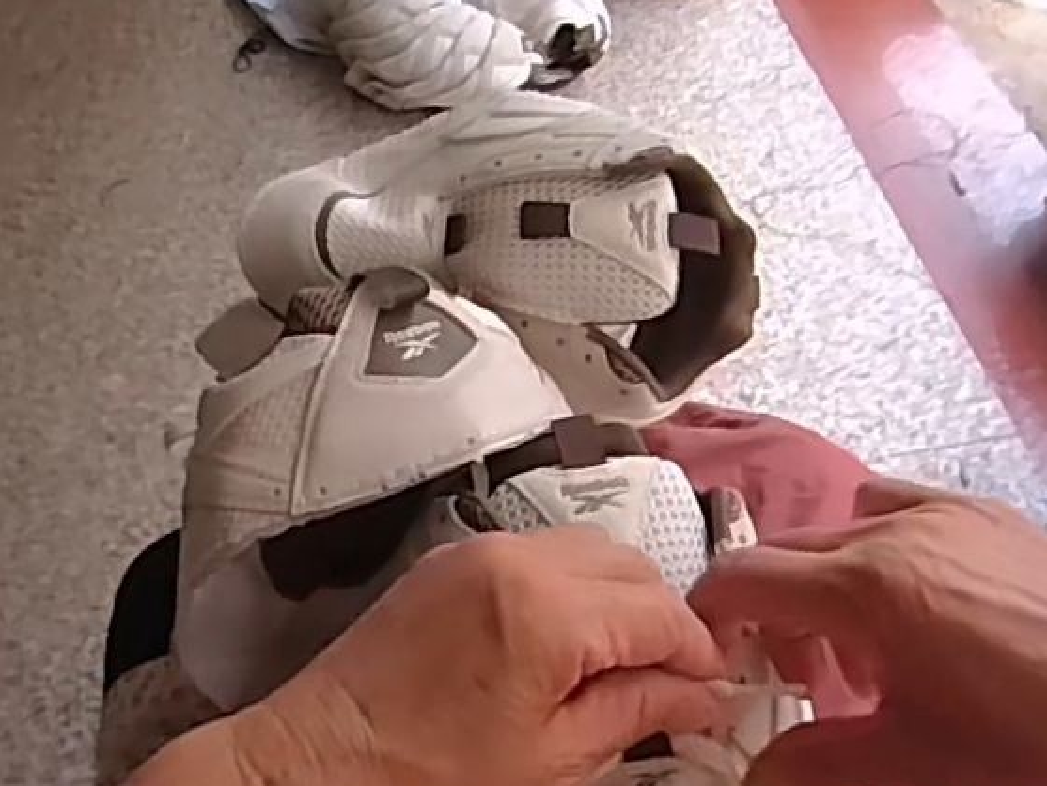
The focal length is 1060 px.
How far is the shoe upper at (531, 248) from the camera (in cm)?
45.4
